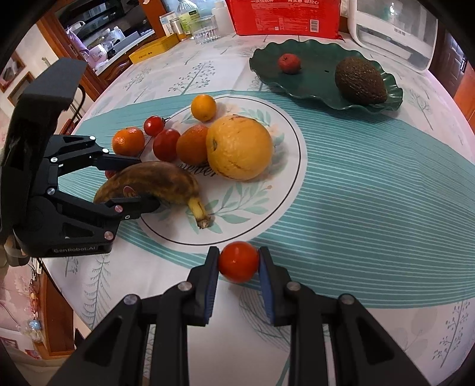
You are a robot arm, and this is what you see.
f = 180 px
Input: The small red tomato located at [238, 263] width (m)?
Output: 0.024 m.
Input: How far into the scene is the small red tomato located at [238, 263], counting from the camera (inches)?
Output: 4.0 in.
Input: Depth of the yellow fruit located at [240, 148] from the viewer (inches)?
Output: 4.8 in.
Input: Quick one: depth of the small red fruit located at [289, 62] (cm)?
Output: 18.9 cm.
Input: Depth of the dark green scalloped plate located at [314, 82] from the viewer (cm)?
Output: 19.4 cm.
